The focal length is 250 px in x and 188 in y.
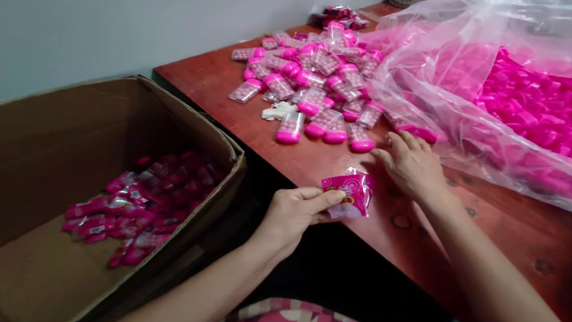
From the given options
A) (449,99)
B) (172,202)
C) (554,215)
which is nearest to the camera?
(449,99)

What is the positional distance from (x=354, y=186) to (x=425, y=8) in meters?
0.417

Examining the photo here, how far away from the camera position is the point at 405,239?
0.354m

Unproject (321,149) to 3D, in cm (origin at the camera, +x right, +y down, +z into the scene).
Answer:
(6.1, -2.6, 42.2)

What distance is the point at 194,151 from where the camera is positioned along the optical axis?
793 mm

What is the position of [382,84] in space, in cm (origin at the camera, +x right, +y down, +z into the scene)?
(17.0, -17.7, 39.2)

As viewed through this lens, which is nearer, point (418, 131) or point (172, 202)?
point (418, 131)

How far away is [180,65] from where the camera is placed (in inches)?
19.68

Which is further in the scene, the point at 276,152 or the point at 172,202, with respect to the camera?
the point at 172,202

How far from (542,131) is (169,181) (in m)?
0.855

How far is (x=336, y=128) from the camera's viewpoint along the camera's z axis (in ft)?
1.400

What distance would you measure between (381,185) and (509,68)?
414 millimetres

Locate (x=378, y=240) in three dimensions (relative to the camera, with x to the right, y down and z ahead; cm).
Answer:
(12.7, 13.9, 35.9)

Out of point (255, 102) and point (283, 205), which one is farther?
point (255, 102)

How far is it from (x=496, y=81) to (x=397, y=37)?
213 mm

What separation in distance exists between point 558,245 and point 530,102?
0.294 meters

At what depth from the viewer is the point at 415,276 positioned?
0.339 metres

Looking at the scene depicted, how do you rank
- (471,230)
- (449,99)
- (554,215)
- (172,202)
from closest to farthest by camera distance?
1. (471,230)
2. (449,99)
3. (554,215)
4. (172,202)

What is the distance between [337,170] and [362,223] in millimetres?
102

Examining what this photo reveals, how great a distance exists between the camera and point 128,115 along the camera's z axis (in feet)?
1.876

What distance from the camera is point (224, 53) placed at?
0.514 m

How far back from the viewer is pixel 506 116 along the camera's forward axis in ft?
1.167

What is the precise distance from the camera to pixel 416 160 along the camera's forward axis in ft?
1.066
